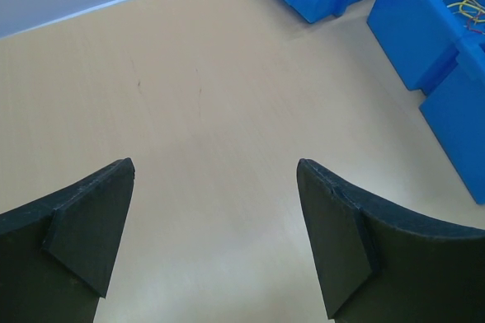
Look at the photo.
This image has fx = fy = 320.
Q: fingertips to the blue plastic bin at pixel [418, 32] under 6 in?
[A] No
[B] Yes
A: A
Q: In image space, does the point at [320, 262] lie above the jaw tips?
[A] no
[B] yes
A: A
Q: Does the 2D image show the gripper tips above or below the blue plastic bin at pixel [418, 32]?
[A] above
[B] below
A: B
